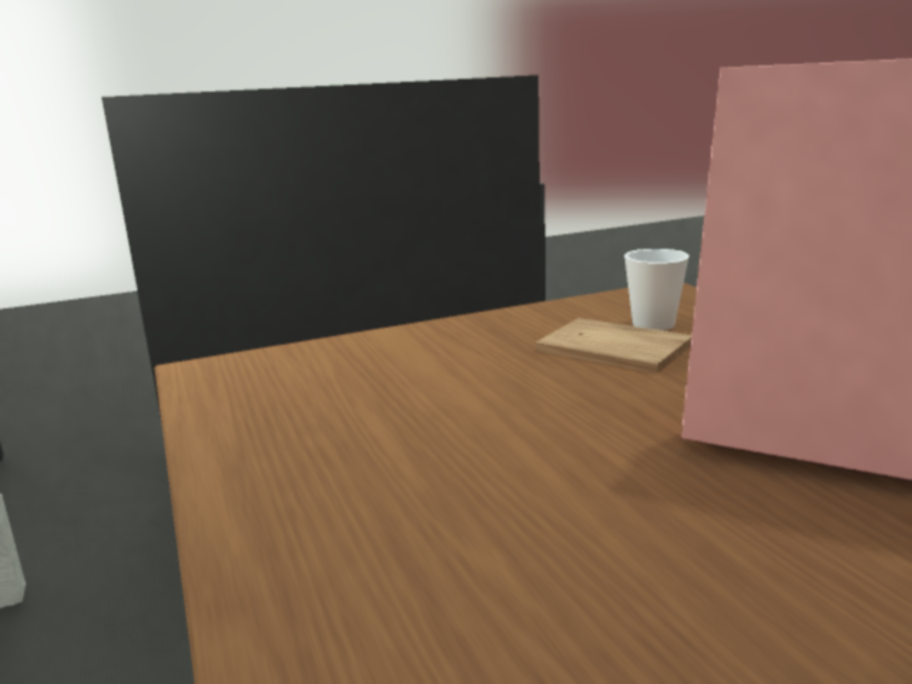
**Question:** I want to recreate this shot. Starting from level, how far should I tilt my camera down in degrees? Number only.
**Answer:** 19

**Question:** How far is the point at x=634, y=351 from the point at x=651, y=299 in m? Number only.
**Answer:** 0.084

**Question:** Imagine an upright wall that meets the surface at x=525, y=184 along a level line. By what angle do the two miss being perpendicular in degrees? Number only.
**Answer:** 90

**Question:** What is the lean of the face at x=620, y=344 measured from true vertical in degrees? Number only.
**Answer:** 90

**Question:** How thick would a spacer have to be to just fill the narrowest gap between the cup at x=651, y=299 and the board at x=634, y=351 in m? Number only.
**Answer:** 0.018

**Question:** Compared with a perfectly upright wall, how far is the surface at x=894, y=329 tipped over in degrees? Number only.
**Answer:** 13

